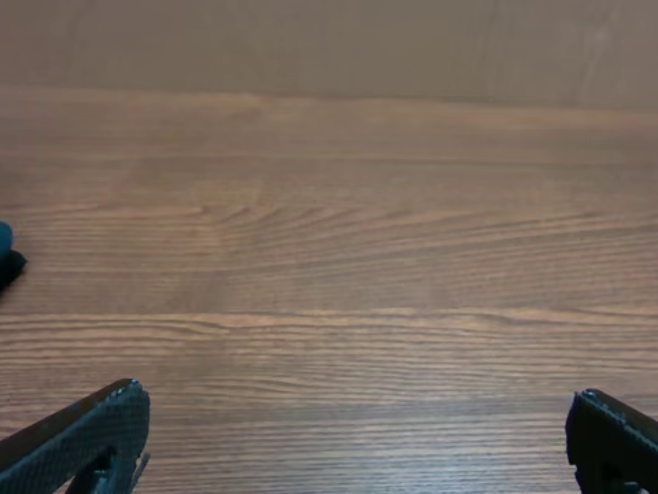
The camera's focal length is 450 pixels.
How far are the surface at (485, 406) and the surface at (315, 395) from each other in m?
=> About 0.101 m.
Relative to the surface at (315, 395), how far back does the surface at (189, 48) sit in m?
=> That's about 0.290 m.
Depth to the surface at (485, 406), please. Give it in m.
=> Estimated at 0.258 m.
